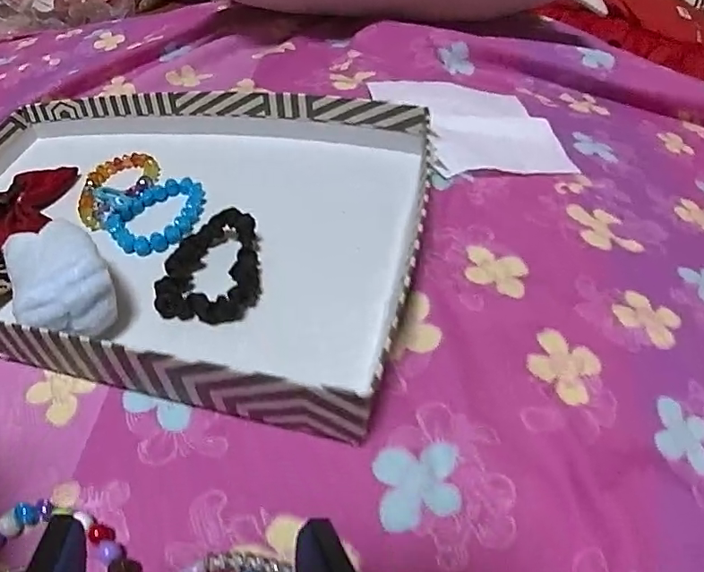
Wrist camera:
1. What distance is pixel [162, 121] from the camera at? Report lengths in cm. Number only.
38.6
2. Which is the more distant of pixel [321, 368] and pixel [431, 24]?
pixel [431, 24]
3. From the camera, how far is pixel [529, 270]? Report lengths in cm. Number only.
29.4
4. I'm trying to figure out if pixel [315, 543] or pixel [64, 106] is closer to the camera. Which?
pixel [315, 543]
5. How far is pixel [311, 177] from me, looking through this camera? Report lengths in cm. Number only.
34.5
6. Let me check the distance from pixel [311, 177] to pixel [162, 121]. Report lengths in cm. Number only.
13.3
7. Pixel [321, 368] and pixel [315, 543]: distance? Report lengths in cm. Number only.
14.1
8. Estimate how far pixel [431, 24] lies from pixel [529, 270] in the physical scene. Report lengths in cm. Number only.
38.3
